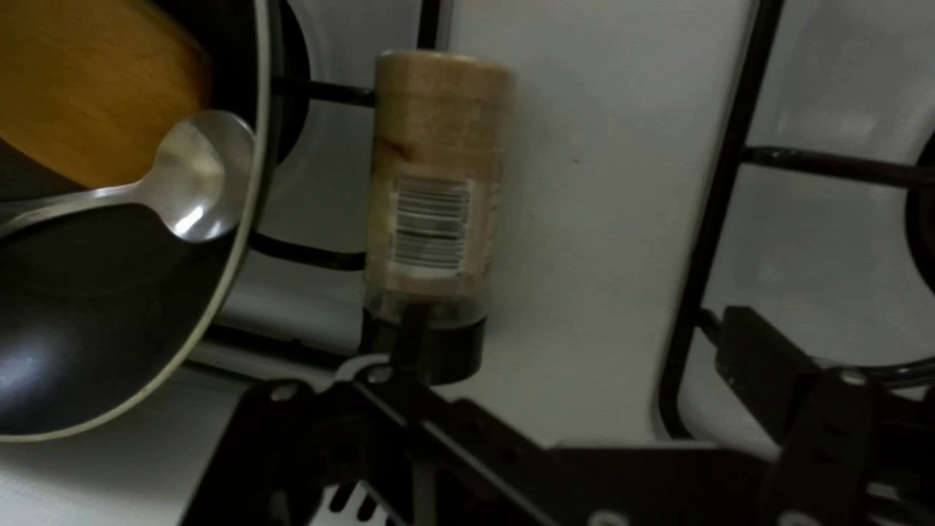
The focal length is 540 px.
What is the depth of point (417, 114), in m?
0.168
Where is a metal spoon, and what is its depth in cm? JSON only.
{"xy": [194, 174], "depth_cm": 17.3}
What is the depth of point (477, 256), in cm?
18.2
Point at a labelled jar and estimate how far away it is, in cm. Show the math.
Location: (437, 219)
Opposite edges: (368, 210), (493, 224)
Span in pixels = √((493 - 368)² + (224 - 210)²) = 126 px
Physical span ≈ 4.2 cm
Depth = focal length × physical span / span in pixels = 540 × 4.2 / 126 = 18.0 cm
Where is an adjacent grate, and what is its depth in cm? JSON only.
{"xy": [329, 93], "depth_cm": 18.5}
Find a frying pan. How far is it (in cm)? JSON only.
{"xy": [109, 292], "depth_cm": 20.8}
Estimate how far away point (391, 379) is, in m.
0.115
